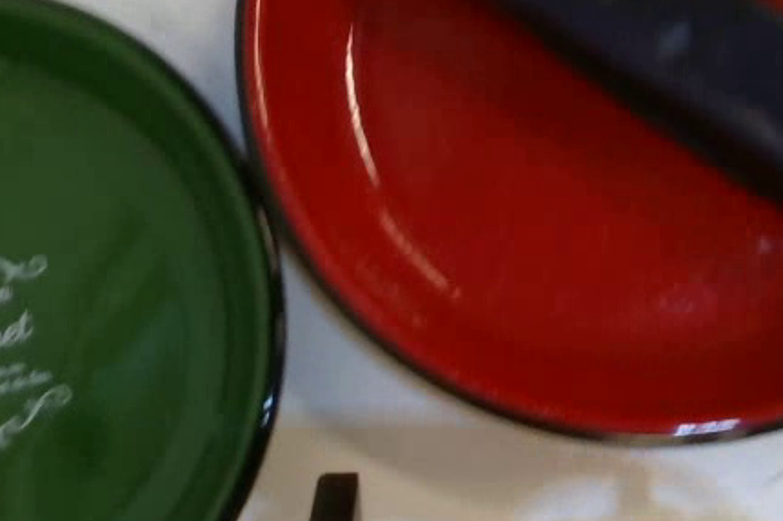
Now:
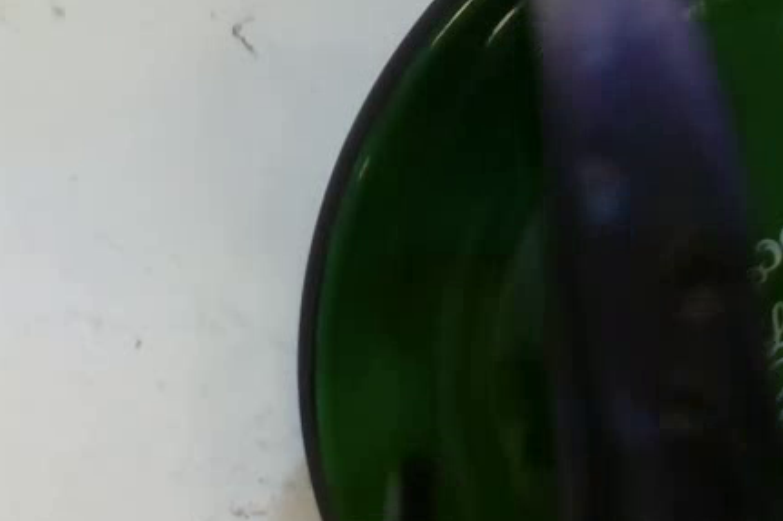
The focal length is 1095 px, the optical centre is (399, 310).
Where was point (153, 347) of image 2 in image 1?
out of view
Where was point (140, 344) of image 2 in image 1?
out of view
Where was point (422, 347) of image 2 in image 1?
out of view
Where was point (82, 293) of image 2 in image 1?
out of view
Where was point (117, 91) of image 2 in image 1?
out of view
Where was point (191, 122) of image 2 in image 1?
out of view
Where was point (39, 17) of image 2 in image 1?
out of view
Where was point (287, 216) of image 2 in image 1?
out of view
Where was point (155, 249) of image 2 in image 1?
out of view
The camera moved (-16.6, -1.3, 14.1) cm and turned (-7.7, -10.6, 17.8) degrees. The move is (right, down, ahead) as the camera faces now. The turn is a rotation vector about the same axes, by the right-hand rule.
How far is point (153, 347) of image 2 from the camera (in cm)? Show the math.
Same point in image 1: out of view, so can't triangulate
Depth ≈ 29.6 cm
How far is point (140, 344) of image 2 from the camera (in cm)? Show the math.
Same point in image 1: out of view, so can't triangulate
Depth ≈ 29.7 cm
